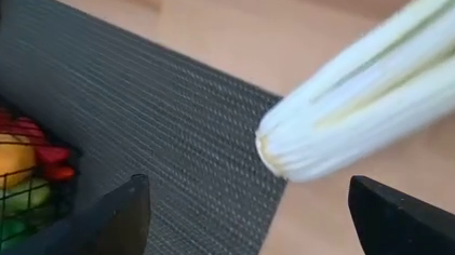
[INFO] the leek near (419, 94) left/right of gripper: Right
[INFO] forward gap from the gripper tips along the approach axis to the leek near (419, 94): 8.4 cm
